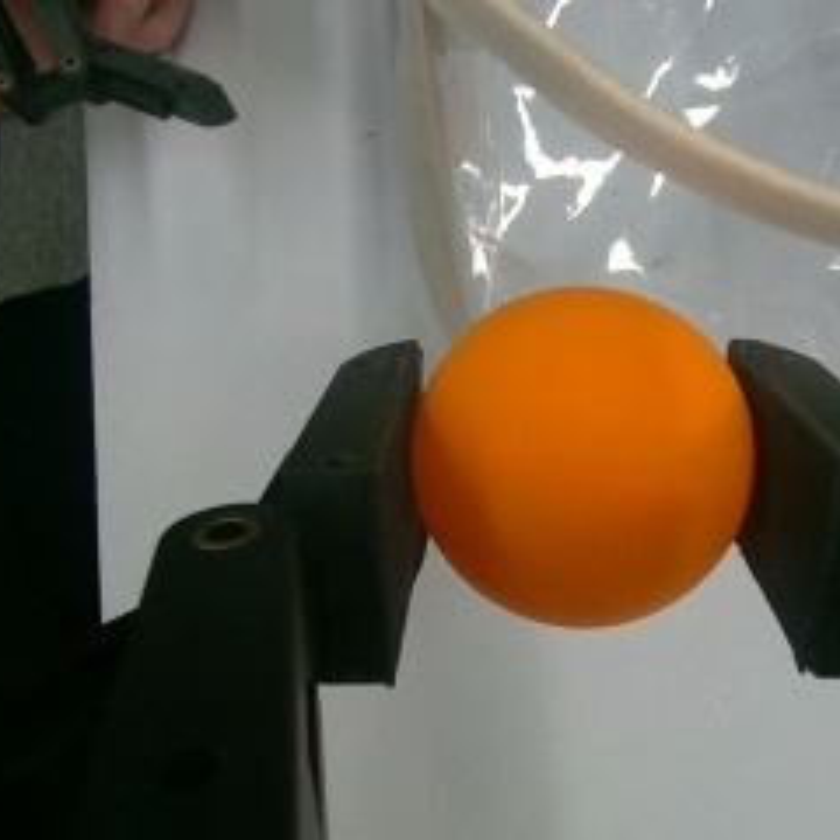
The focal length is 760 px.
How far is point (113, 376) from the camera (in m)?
0.327
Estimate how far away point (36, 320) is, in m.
0.467
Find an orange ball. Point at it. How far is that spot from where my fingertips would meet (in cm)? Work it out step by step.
Where the fingertips would meet: at (579, 478), depth ≈ 11.2 cm
Orange ball: at (579, 428), depth ≈ 8.9 cm
Ahead = object depth - fingertip depth = 8.9 - 11.2 = -2.3 cm
Right of the fingertips ≈ -0.2 cm
Down from the fingertips ≈ -0.7 cm
Distance = sqrt(ahead^2 + right^2 + down^2) = sqrt((-2.3)^2 + (-0.2)^2 + (-0.7)^2) = 2.4 cm
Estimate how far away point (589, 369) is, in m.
0.092
